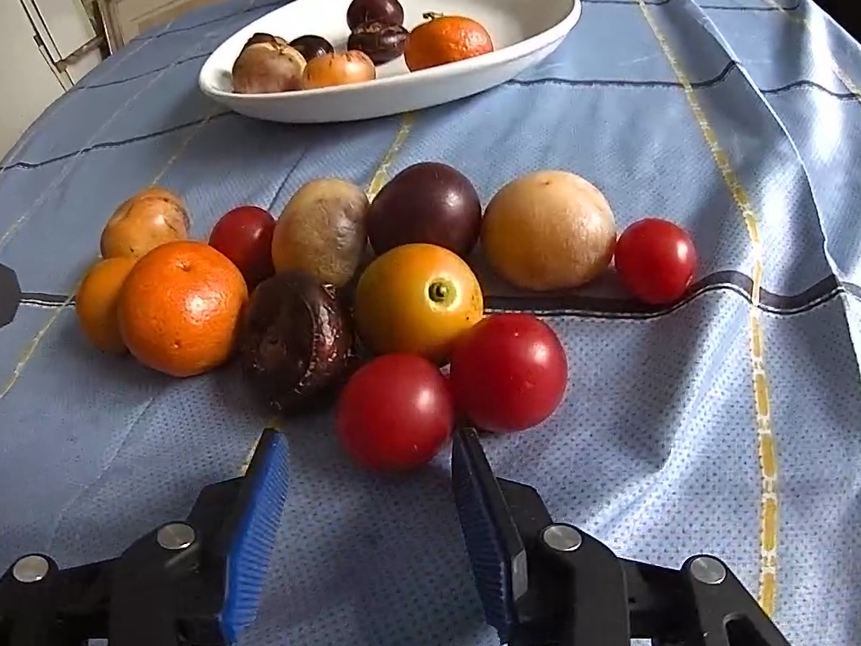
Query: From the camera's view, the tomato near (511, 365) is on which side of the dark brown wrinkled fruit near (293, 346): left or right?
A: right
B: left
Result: A
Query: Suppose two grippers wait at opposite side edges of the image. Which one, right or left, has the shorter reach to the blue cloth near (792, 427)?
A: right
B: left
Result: A
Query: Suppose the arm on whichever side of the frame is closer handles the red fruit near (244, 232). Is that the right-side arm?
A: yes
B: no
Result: B
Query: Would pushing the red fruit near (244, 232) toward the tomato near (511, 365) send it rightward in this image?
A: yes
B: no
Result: A
